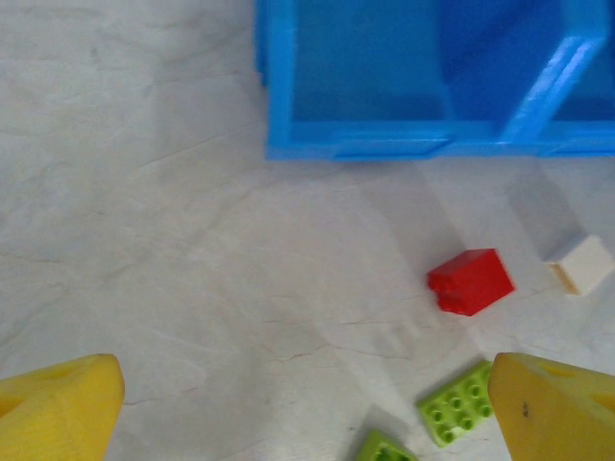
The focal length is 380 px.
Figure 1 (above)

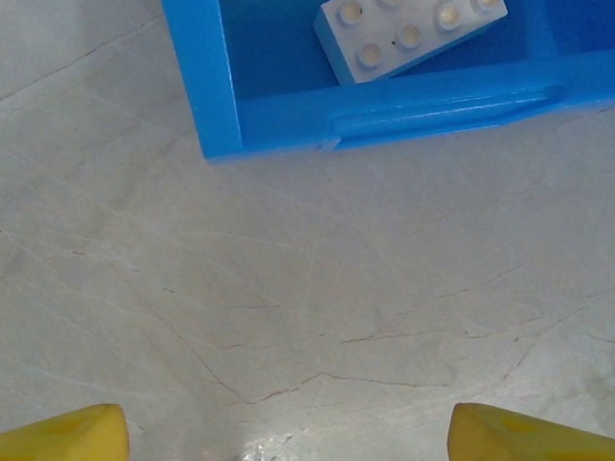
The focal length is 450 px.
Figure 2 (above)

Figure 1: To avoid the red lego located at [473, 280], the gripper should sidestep left.
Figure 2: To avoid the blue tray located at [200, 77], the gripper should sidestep right.
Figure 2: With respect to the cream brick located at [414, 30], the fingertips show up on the left side of the frame.
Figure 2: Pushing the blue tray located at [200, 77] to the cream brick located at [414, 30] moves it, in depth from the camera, farther
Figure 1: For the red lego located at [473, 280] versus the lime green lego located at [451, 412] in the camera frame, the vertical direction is up.
